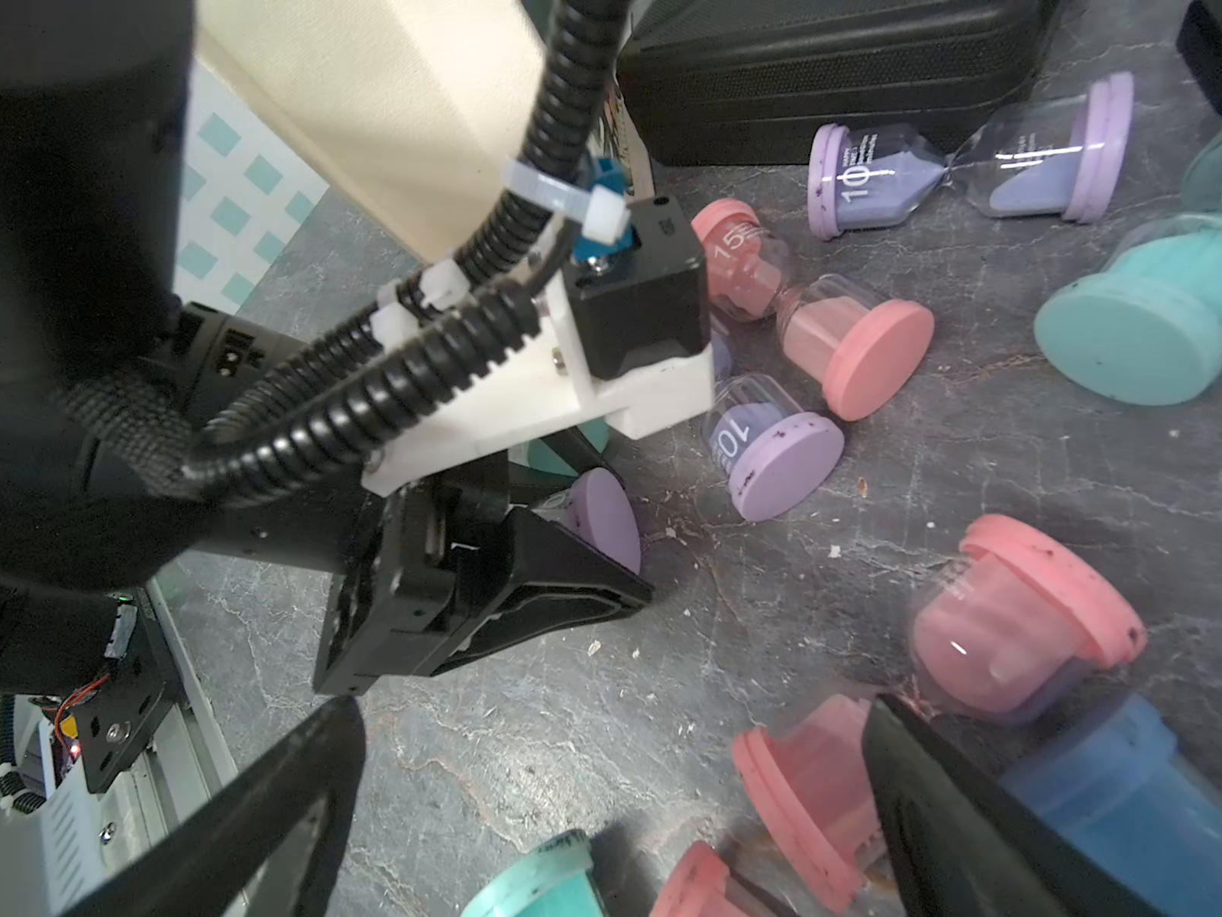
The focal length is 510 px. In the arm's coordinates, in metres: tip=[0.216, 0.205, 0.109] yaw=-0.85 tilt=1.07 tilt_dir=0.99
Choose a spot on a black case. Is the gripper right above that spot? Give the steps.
Black case: pixel (808, 71)
Where the gripper would land: (719, 752)
Offset right in the image ≈ 0.071 m
Offset up in the image ≈ 0.243 m
Image right, in the arm's axes = (cos(yaw), sin(yaw)) = (cos(-0.85), sin(-0.85)) = (0.660, -0.751)
Image up, in the arm's axes = (-sin(yaw), cos(yaw)) = (0.751, 0.660)
Move = offset right × image right + offset up × image up = 0.071 × (0.660, -0.751) + 0.243 × (0.751, 0.660) = (0.229, 0.107) m
Target = tip + move = (0.216, 0.205) + (0.229, 0.107) = (0.445, 0.312) m
Distance to move = √(0.229² + 0.107²) = 0.253 m
Lined up (within 0.02 m)? 0.253 ≥ 0.02, so no
